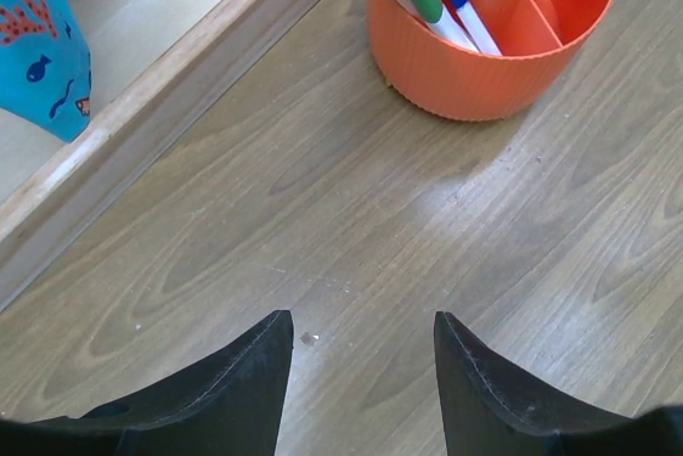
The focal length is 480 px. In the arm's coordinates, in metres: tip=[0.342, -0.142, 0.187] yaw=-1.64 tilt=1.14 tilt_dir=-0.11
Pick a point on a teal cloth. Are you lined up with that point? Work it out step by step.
Teal cloth: pixel (40, 52)
Where the gripper would land if it went straight down: (352, 357)
Offset right in the picture ≈ -0.157 m
Offset up in the picture ≈ 0.140 m
Picture right, in the arm's axes = (cos(yaw), sin(yaw)) = (cos(-1.64), sin(-1.64)) = (-0.069, -0.998)
Picture up, in the arm's axes = (-sin(yaw), cos(yaw)) = (0.998, -0.069)
Move = offset right × picture right + offset up × picture up = -0.157 × (-0.069, -0.998) + 0.140 × (0.998, -0.069) = (0.151, 0.147) m
Target = tip + move = (0.342, -0.142) + (0.151, 0.147) = (0.493, 0.005) m
Length of the move = √(0.151² + 0.147²) = 0.211 m
Lined up (within 0.02 m)? 0.211 ≥ 0.02, so no
